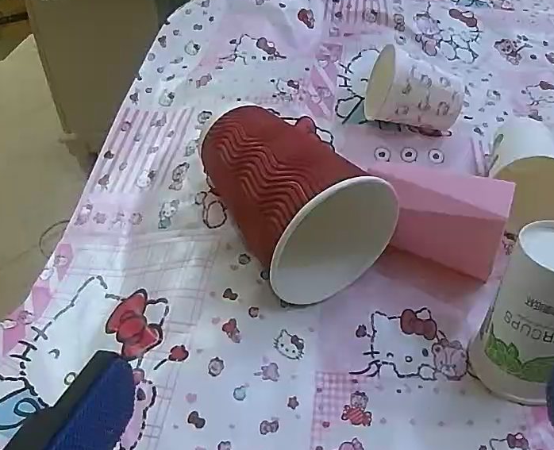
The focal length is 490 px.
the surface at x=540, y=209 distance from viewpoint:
313 mm.
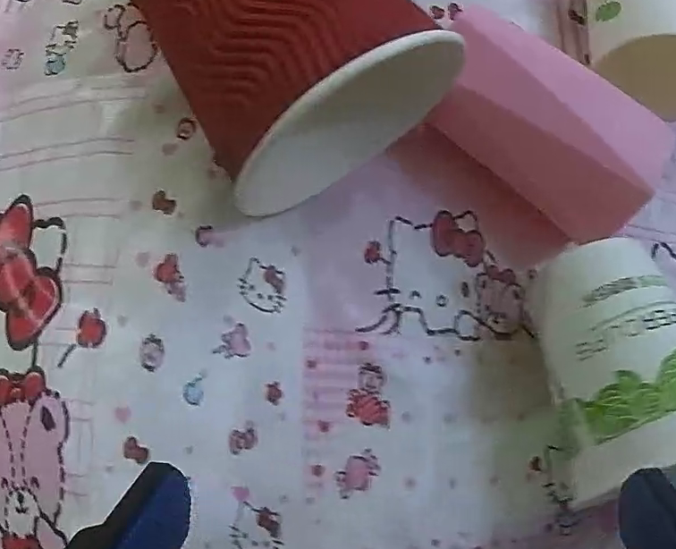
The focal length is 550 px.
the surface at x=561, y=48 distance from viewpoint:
255 mm.
